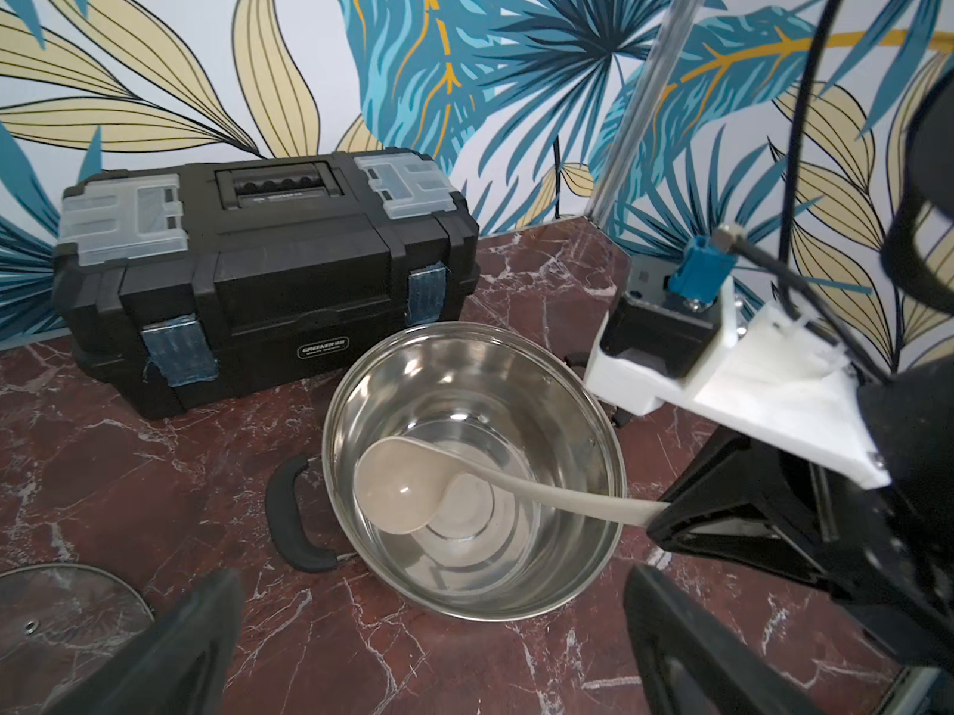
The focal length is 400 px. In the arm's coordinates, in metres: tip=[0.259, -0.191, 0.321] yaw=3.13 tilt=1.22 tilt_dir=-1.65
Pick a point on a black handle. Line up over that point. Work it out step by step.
Black handle: at (315, 559)
Spot straight below the gripper: (372, 699)
Error right in the image ≈ -0.049 m
Error up in the image ≈ 0.060 m
Image right, in the arm's axes = (cos(yaw), sin(yaw)) = (cos(3.13), sin(3.13)) = (-1.000, 0.012)
Image up, in the arm's axes = (-sin(yaw), cos(yaw)) = (-0.012, -1.000)
Move = error right × image right + error up × image up = -0.049 × (-1.000, 0.012) + 0.060 × (-0.012, -1.000) = (0.048, -0.061) m
Target = tip + move = (0.259, -0.191) + (0.048, -0.061) = (0.307, -0.252) m
Length of the move = √(0.048² + (-0.061)²) = 0.078 m
Lined up already (within 0.02 m)? 0.078 ≥ 0.02, so no
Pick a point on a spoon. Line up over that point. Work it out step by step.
Spoon: at (406, 472)
Spot straight below the gripper: (372, 699)
Error right in the image ≈ 0.012 m
Error up in the image ≈ 0.137 m
Image right, in the arm's axes = (cos(yaw), sin(yaw)) = (cos(3.13), sin(3.13)) = (-1.000, 0.012)
Image up, in the arm's axes = (-sin(yaw), cos(yaw)) = (-0.012, -1.000)
Move = error right × image right + error up × image up = 0.012 × (-1.000, 0.012) + 0.137 × (-0.012, -1.000) = (-0.014, -0.137) m
Target = tip + move = (0.259, -0.191) + (-0.014, -0.137) = (0.245, -0.328) m
Length of the move = √((-0.014)² + (-0.137)²) = 0.138 m
Lined up already (within 0.02 m)? 0.138 ≥ 0.02, so no
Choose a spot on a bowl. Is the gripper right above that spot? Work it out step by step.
Bowl: at (458, 385)
Spot straight below the gripper: (372, 699)
Error right in the image ≈ 0.072 m
Error up in the image ≈ 0.261 m
Image right, in the arm's axes = (cos(yaw), sin(yaw)) = (cos(3.13), sin(3.13)) = (-1.000, 0.012)
Image up, in the arm's axes = (-sin(yaw), cos(yaw)) = (-0.012, -1.000)
Move = error right × image right + error up × image up = 0.072 × (-1.000, 0.012) + 0.261 × (-0.012, -1.000) = (-0.075, -0.260) m
Target = tip + move = (0.259, -0.191) + (-0.075, -0.260) = (0.184, -0.451) m
Length of the move = √((-0.075)² + (-0.260)²) = 0.271 m
Lined up (within 0.02 m)? 0.271 ≥ 0.02, so no
